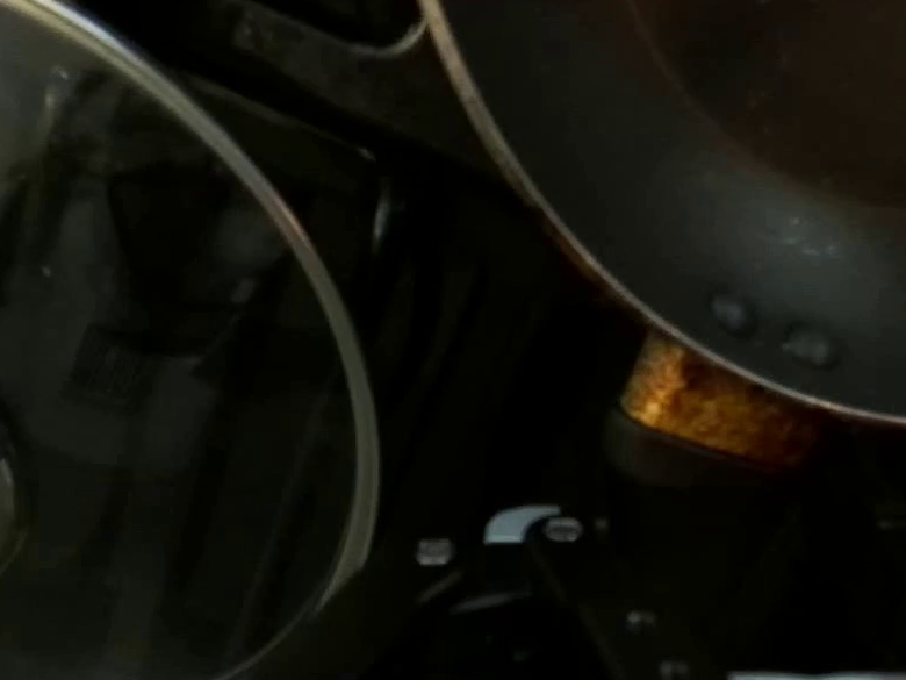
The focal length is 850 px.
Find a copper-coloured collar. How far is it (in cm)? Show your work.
Pixel: (717, 405)
Opposite edges: (634, 371), (800, 459)
Span in the image = sqrt((800 - 634)^2 + (459 - 371)^2) = 188 px
True span ≈ 3.2 cm
Distance = focal length * true span / span in the image = 850 * 3.2 / 188 = 14.5 cm
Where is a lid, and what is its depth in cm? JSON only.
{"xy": [181, 451], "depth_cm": 19.5}
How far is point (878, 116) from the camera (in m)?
0.152
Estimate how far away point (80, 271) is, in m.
0.177
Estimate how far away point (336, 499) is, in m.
0.201
